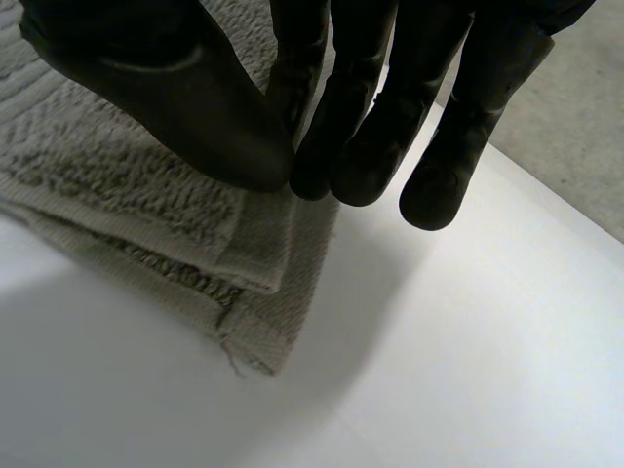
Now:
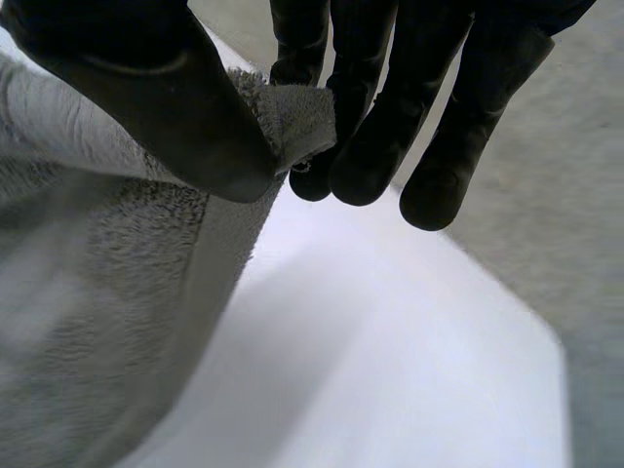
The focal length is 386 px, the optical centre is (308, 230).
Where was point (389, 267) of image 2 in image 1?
[532, 214]
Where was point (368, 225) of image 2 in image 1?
[492, 171]
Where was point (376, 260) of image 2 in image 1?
[517, 204]
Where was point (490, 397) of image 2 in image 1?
out of view
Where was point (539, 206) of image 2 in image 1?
out of view
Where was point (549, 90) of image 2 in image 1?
out of view
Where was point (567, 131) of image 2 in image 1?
out of view
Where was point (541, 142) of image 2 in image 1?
out of view
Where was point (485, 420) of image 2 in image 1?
out of view
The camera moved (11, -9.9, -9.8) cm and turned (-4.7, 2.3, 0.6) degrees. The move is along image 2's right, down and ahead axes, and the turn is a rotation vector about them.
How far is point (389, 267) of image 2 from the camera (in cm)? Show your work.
Match in image 1: (532, 214)
Lens distortion: small
Without the rotation = (532, 214) rotated by (4.7, -2.3, -0.6) degrees = (513, 181)
Parallax in x = 513 − 389 = 124 px
Pixels from centre = 513 − 308 = 205 px
Depth = (focal length × move right − pixels from centre × move ahead) ÷ parallax = (386 × 11 − 205 × (-9.8)) ÷ 124 = (4246 − (-2009)) ÷ 124 = 6255 ÷ 124 = 50.4 cm
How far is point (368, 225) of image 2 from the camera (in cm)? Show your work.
Match in image 1: (492, 171)
Lens distortion: small
Without the rotation = (492, 171) rotated by (4.7, -2.3, -0.6) degrees = (475, 138)
Parallax in x = 475 − 368 = 107 px
Pixels from centre = 475 − 308 = 167 px
Depth = (focal length × move right − pixels from centre × move ahead) ÷ parallax = (386 × 11 − 167 × (-9.8)) ÷ 107 = (4246 − (-1636.6)) ÷ 107 = 5882.6 ÷ 107 = 55.0 cm
